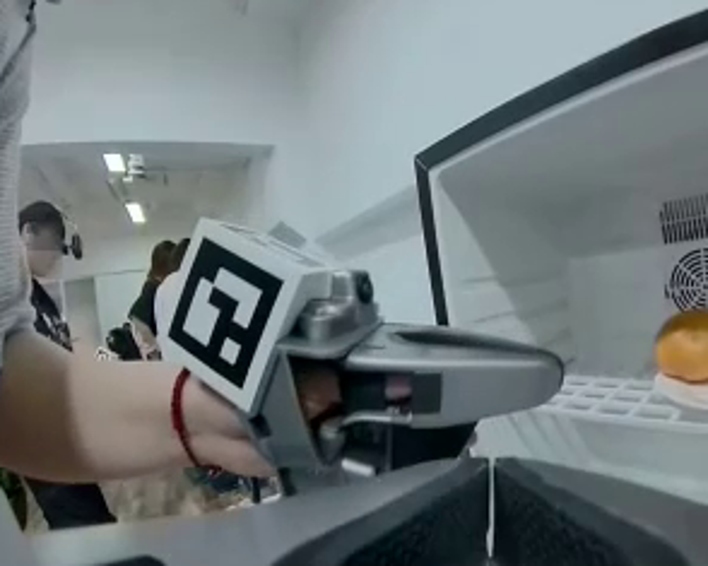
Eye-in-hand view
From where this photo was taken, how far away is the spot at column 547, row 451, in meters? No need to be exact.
It's roughly 0.37 meters from the lens.
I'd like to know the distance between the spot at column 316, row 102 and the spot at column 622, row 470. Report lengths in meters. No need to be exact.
They're about 2.51 meters apart.
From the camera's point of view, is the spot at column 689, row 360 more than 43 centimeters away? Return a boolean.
False
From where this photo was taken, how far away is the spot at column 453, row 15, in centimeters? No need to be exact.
Looks like 112 centimeters.
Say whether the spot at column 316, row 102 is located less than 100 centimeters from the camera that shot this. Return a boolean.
False
